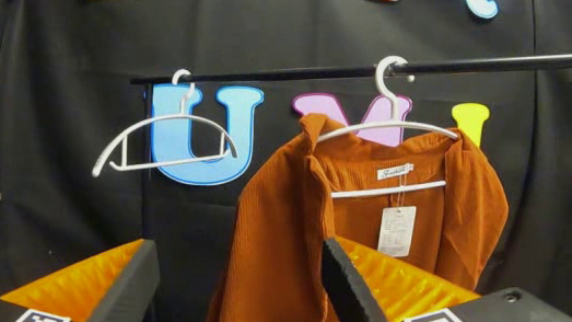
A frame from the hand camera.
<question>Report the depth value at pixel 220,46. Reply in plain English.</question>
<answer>Pixel 220,46 lies at roughly 36 inches from the camera.</answer>
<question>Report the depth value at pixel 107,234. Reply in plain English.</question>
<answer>Pixel 107,234 lies at roughly 37 inches from the camera.</answer>
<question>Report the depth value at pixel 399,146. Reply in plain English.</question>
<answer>Pixel 399,146 lies at roughly 19 inches from the camera.</answer>
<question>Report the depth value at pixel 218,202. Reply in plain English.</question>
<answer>Pixel 218,202 lies at roughly 37 inches from the camera.</answer>
